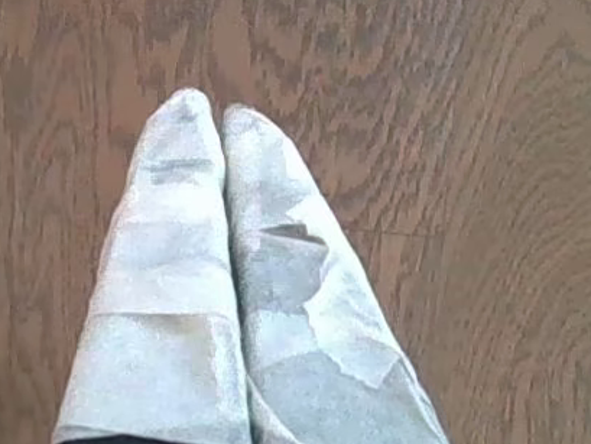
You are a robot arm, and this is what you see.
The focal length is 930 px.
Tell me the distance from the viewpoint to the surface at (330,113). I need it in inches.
Around 23.6 inches
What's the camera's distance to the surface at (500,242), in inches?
Around 24.9 inches
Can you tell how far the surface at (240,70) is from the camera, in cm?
Around 58.7 centimeters
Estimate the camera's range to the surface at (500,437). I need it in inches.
Around 25.4 inches
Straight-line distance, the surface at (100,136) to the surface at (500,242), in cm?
Around 26.7 centimeters
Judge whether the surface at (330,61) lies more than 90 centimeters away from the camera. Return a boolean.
False
